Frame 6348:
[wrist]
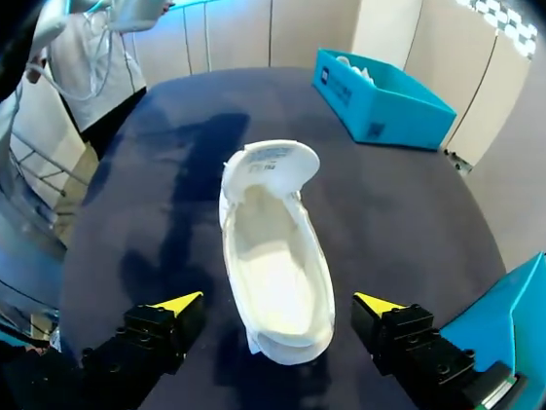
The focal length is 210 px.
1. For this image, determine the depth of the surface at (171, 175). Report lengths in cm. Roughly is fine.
35 centimetres
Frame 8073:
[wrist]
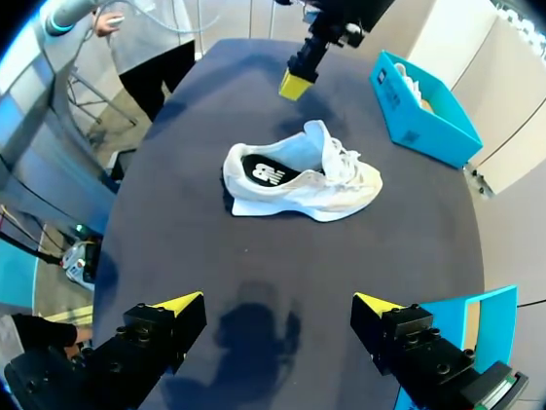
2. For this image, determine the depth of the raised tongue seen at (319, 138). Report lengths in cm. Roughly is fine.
28 centimetres
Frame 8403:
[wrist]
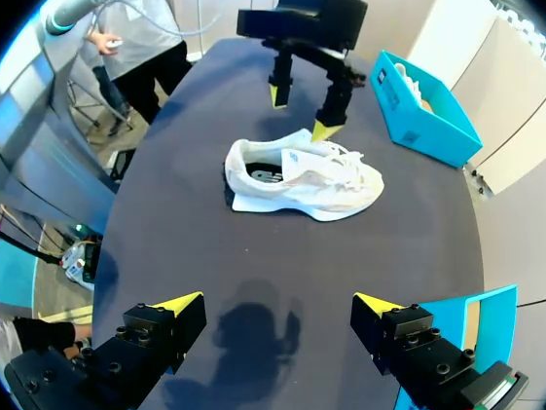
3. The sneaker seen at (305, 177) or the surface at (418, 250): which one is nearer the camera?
the sneaker seen at (305, 177)
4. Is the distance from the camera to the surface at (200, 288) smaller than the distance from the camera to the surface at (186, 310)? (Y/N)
N
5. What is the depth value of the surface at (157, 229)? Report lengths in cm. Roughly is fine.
34 centimetres
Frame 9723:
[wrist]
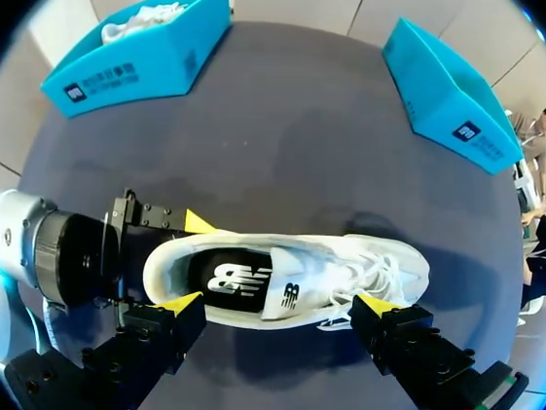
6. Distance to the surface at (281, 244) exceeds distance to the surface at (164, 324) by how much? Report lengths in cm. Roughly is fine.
7 centimetres
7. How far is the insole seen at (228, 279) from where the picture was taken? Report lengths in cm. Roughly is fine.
18 centimetres
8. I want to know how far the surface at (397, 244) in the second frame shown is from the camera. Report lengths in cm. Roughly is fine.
35 centimetres
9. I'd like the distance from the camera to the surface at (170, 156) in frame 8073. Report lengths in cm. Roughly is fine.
41 centimetres
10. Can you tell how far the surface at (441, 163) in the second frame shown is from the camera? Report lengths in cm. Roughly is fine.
47 centimetres
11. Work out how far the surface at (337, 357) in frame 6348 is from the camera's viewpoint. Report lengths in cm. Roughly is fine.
19 centimetres
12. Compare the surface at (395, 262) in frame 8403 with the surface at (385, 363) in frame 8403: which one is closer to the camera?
the surface at (385, 363) in frame 8403
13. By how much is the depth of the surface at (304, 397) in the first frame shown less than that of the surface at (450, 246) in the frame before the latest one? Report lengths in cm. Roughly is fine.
20 centimetres
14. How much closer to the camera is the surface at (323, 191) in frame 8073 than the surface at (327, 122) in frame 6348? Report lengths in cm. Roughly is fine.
16 centimetres
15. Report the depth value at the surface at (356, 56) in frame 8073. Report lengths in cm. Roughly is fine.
71 centimetres
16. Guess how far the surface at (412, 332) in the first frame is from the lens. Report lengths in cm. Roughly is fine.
6 centimetres
